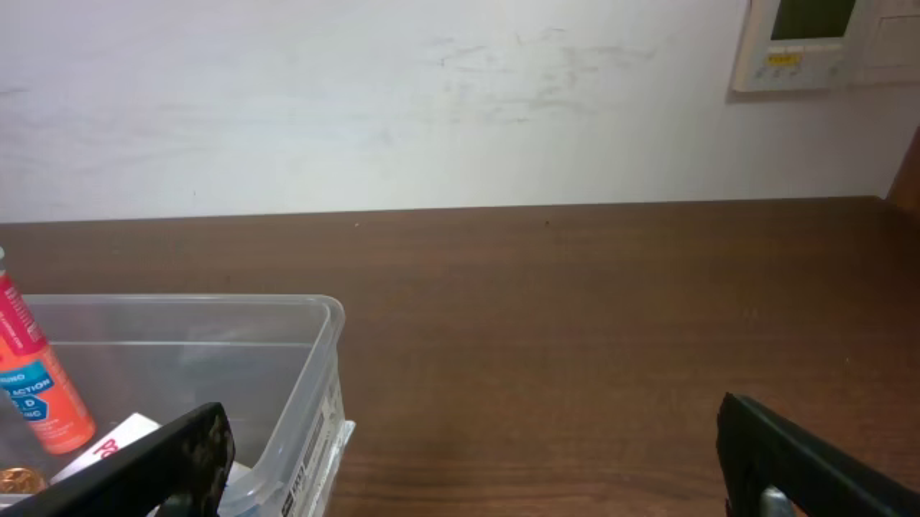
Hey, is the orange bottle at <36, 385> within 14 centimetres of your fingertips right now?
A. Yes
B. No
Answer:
B. No
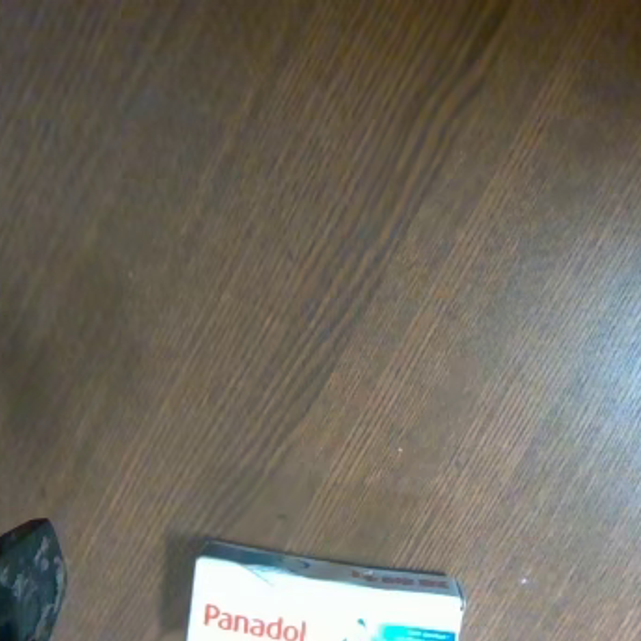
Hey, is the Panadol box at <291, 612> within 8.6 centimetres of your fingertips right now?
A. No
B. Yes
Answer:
A. No
